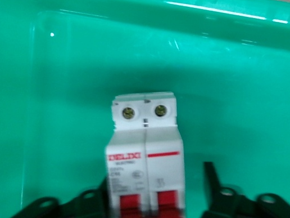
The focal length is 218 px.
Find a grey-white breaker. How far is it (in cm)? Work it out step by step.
Pixel: (144, 143)
Edges: (106, 163), (183, 158)
Size in the image = √((183 - 106)² + (163 - 158)²) = 77 px
Real size ≈ 4.0 cm
Depth = focal length · real size / size in the image = 218 · 4.0 / 77 = 11.3 cm
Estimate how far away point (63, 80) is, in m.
0.166
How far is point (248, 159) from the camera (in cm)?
16.9
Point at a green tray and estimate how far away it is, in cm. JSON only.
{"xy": [249, 69], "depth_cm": 15.9}
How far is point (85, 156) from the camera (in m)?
0.175
